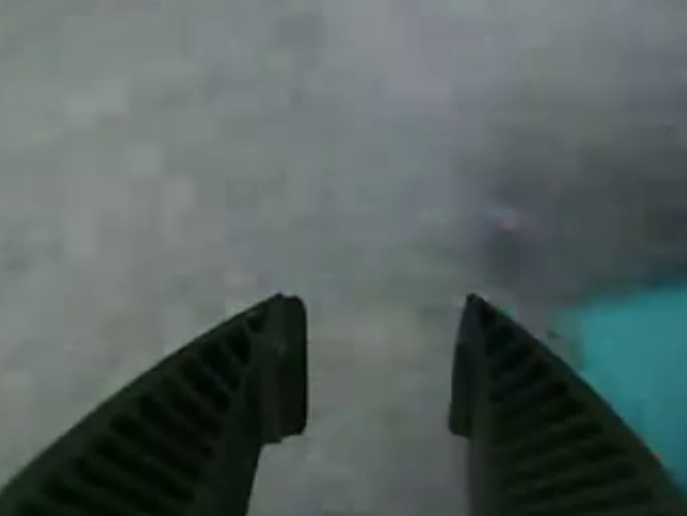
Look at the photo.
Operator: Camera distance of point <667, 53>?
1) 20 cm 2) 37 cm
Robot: 1)
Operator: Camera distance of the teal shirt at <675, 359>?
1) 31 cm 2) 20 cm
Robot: 2)
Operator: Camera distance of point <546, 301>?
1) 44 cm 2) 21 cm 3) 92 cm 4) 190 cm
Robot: 2)
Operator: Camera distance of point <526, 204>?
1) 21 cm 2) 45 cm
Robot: 1)
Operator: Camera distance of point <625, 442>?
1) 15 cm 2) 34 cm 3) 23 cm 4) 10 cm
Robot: 4)
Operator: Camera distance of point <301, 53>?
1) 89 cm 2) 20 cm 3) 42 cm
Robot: 2)
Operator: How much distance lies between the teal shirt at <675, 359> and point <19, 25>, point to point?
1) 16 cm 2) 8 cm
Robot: 1)
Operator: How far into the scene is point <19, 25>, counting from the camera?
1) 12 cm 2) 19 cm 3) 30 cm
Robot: 2)
